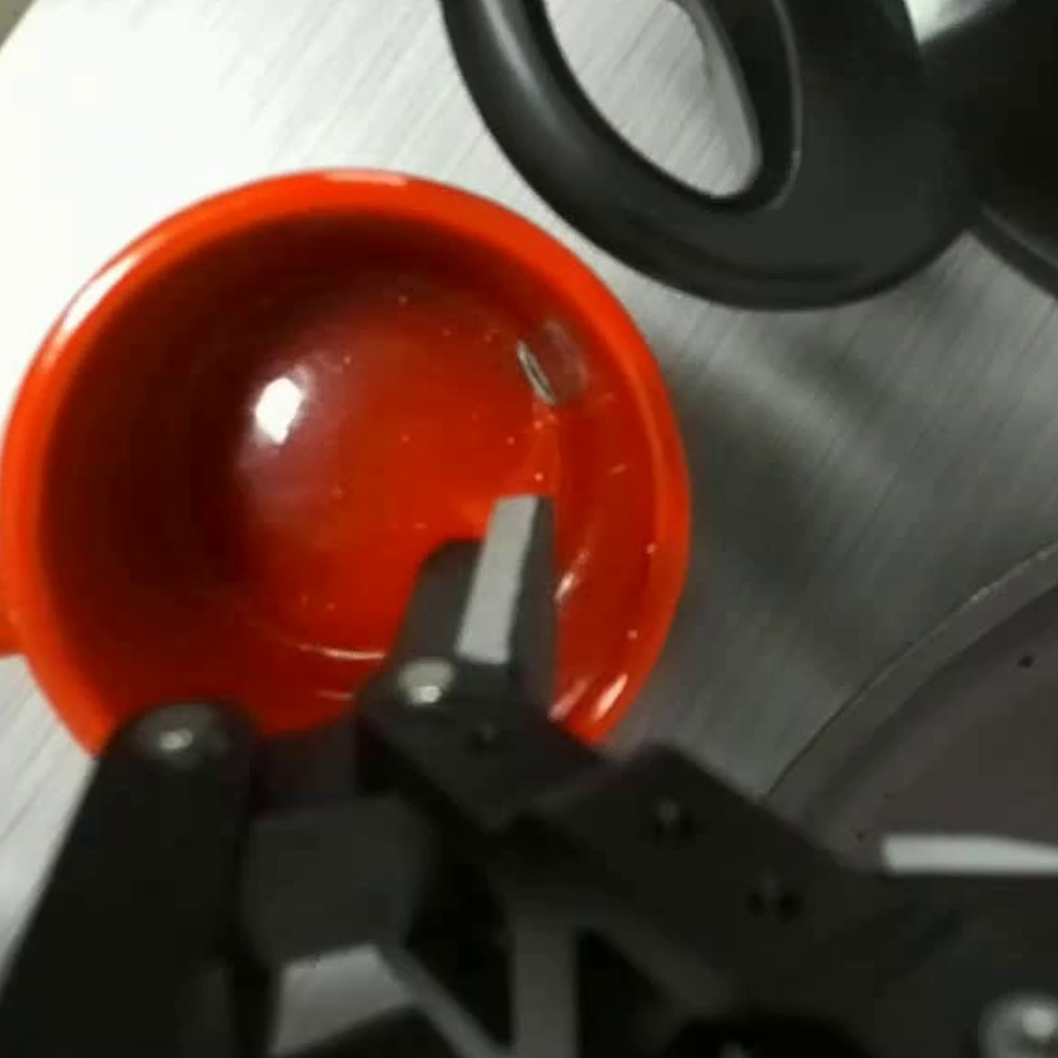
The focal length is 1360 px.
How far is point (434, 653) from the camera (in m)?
0.125
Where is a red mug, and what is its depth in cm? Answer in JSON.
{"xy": [346, 363], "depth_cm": 25.5}
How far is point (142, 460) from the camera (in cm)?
22.2
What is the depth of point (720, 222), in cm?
15.6
